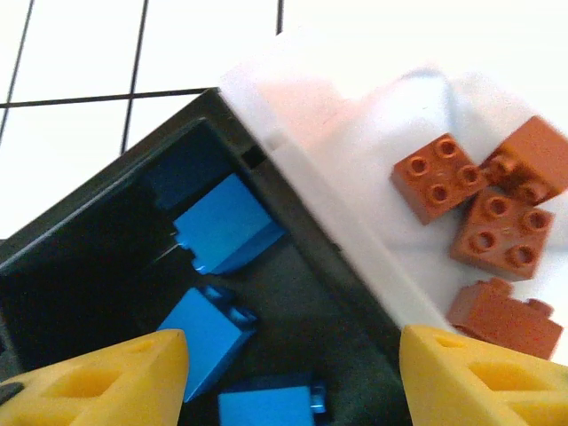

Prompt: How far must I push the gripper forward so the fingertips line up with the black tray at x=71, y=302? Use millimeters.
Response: 49

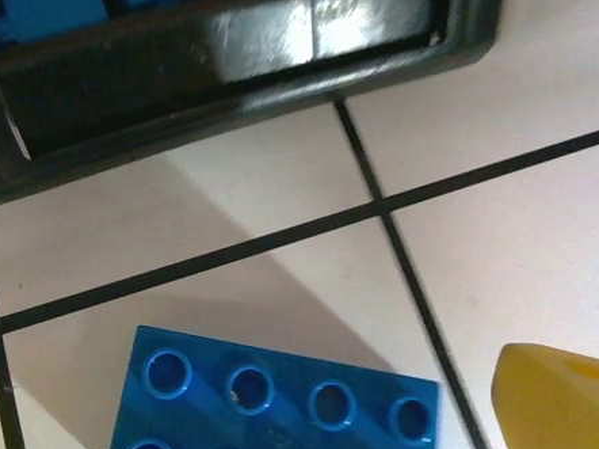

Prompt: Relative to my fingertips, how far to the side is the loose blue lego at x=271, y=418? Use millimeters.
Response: right: 7

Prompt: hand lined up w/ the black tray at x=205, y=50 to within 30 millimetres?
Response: No

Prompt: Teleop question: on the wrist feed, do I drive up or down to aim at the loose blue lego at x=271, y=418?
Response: down

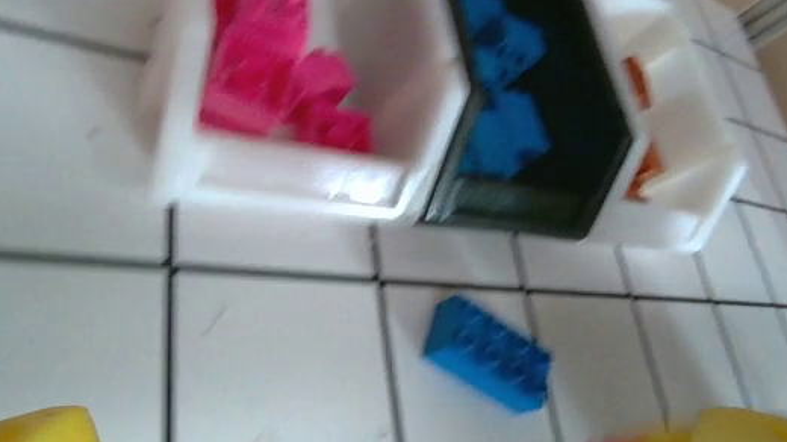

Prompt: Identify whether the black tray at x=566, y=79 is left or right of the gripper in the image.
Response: right

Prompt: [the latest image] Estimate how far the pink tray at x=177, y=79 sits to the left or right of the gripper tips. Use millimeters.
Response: left: 73

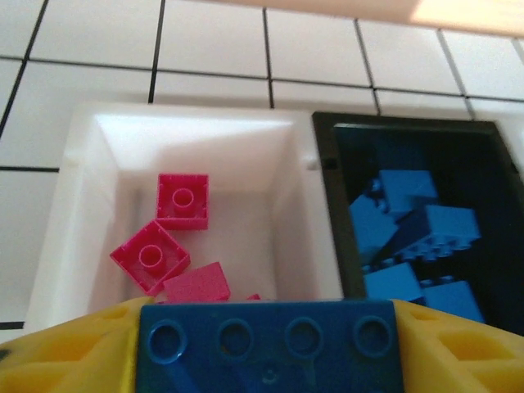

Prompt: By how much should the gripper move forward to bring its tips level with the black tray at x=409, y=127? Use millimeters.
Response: 116

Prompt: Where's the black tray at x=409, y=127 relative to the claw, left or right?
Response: right

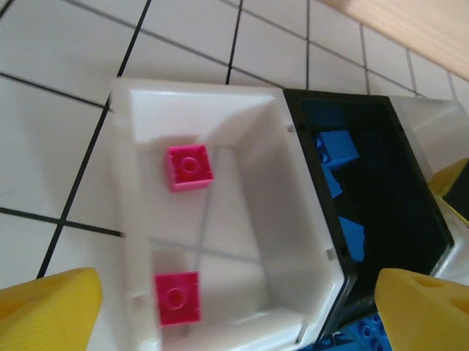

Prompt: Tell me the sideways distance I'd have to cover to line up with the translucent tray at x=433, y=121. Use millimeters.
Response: right: 233

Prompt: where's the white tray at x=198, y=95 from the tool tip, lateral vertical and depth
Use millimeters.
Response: left: 27, up: 32, forward: 144

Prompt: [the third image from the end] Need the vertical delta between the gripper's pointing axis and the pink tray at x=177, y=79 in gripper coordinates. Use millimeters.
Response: up: 24

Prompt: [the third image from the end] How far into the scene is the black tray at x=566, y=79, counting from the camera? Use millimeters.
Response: 369

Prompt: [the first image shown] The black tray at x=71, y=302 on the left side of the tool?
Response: Yes

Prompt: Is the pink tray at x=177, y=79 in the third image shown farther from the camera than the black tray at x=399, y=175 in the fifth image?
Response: No

